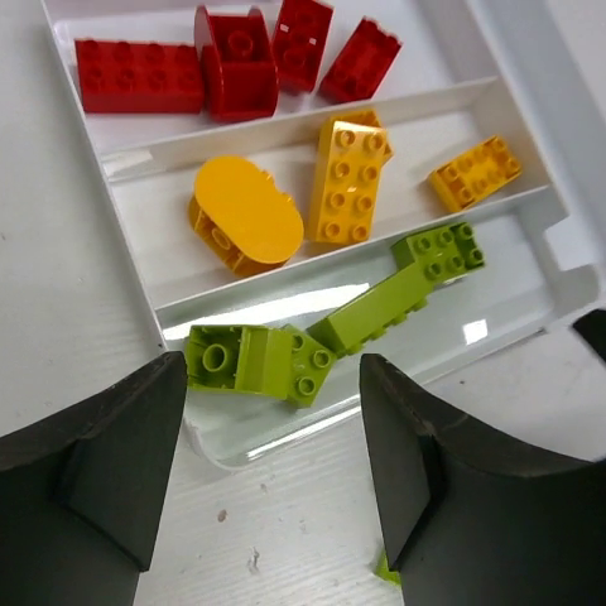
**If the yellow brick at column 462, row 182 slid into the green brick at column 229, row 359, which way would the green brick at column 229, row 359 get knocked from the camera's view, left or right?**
left

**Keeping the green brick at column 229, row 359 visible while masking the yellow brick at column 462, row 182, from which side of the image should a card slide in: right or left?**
right

